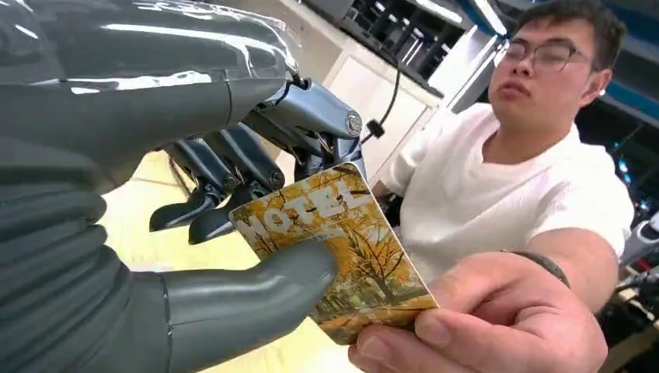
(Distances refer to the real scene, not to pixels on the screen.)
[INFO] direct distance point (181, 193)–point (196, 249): 8 cm
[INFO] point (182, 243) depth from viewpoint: 30 cm
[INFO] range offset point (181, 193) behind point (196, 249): 5 cm
